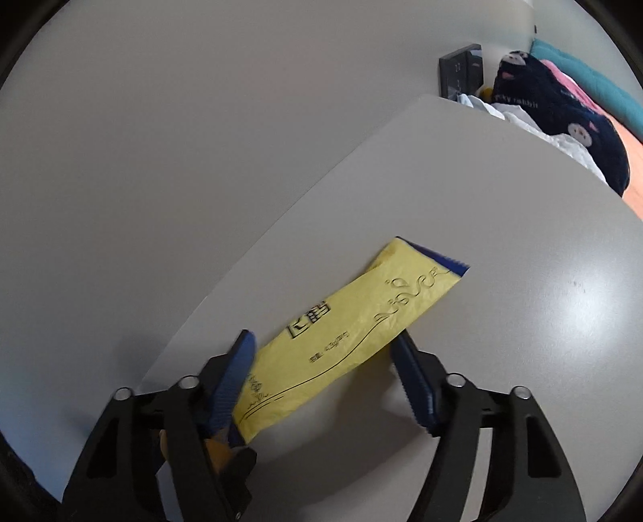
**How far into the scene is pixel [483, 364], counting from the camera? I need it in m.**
0.105 metres

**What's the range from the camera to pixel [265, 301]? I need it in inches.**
6.4 inches

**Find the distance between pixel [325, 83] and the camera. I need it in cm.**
14.1 centimetres

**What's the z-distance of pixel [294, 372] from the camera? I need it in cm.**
10.7 centimetres

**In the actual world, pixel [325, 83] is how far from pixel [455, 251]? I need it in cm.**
14.7 centimetres

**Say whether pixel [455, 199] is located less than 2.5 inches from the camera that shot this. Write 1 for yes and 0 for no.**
0

